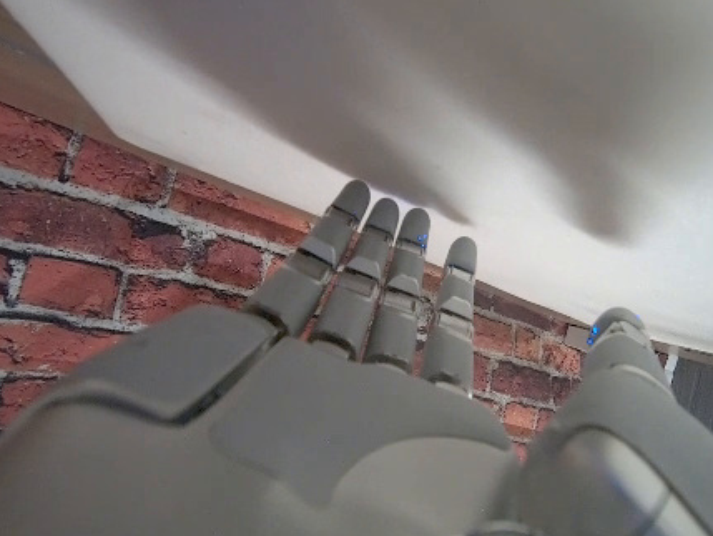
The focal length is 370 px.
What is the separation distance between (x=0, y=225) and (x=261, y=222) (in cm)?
27.2

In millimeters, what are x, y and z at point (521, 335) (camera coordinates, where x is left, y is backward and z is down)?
(-350, -732, 132)

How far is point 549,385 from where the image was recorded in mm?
754

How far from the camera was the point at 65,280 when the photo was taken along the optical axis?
1.713 ft

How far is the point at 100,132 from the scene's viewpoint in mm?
434

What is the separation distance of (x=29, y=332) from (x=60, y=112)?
0.27 meters

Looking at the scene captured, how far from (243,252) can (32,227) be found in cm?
22.3

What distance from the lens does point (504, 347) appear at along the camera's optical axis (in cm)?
70.5

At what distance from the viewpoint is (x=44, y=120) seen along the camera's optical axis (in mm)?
488

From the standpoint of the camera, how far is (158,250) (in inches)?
21.62

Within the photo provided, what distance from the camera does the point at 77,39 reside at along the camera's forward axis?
0.506ft

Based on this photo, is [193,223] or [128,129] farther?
[193,223]

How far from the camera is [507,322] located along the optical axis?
2.355 feet

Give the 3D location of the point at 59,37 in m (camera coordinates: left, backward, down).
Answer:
(0.107, -0.159, -0.078)

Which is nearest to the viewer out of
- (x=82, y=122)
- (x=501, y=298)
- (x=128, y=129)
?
(x=128, y=129)

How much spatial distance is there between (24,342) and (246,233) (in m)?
0.28

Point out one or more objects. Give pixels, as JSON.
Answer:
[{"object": "white mat", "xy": [629, 104]}]

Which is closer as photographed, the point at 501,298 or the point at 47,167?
the point at 47,167
